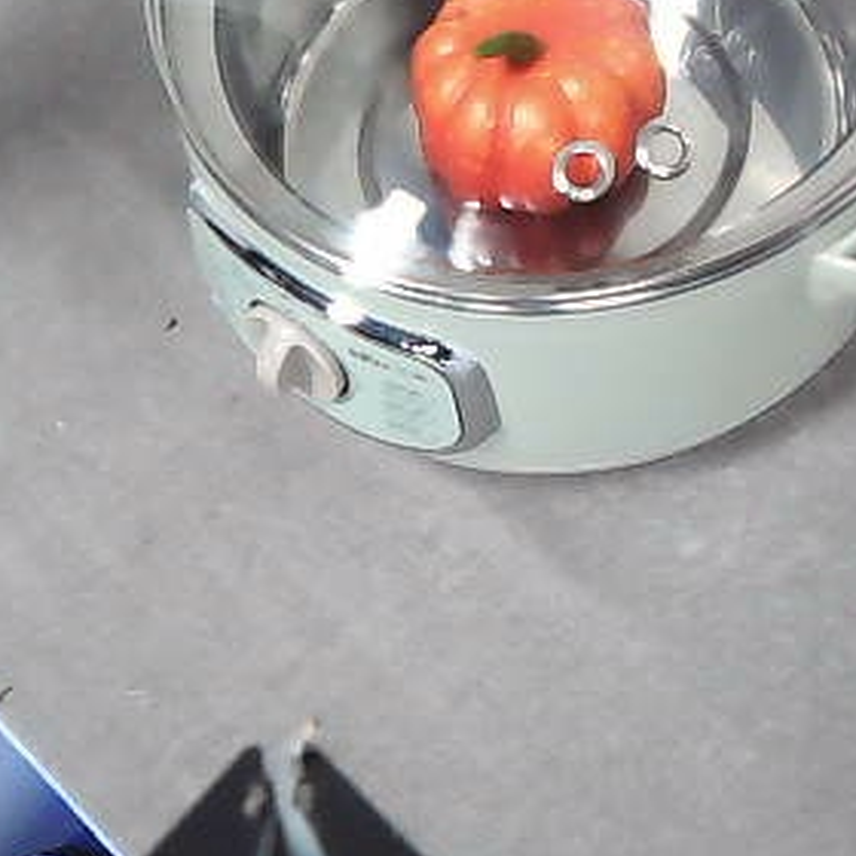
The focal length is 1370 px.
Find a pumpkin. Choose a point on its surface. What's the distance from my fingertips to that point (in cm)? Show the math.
Where the fingertips would meet: at (279, 781), depth ≈ 13.4 cm
Pumpkin: at (539, 87), depth ≈ 42.6 cm
Ahead = object depth − fingertip depth = 42.6 − 13.4 = 29.2 cm
Right of the fingertips ≈ 8.0 cm
Down from the fingertips ≈ -15.8 cm
Distance = √(ahead² + right² + down²) = √(29.2² + 8.0² + (-15.8)²) = 34.2 cm
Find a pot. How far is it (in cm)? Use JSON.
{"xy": [625, 368], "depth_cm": 39.4}
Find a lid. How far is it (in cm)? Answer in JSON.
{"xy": [564, 19], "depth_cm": 42.9}
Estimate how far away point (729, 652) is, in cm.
45.9
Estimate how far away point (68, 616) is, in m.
0.506
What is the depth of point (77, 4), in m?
0.605
